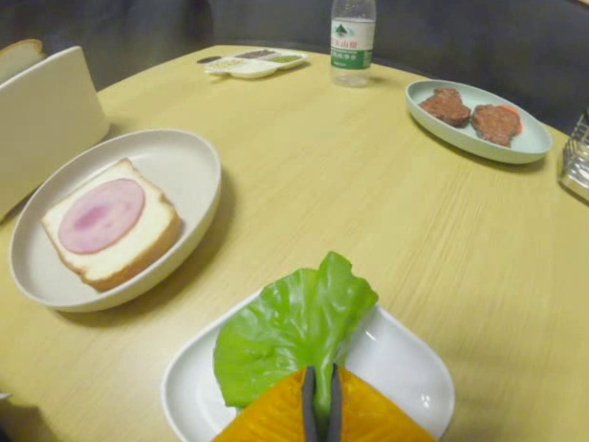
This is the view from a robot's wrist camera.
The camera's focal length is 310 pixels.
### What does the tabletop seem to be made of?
It seems to be made of light wood or a wood-look laminate.

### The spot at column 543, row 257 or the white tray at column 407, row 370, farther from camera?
The spot at column 543, row 257

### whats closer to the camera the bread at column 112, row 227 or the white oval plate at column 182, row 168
The bread

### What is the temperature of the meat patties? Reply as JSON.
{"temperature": null, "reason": "can't tell from a photo"}

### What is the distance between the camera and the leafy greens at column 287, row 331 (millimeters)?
149 millimetres

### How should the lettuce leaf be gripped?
Gently, to avoid tearing it

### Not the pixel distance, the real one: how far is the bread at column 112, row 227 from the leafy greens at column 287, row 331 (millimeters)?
157 millimetres

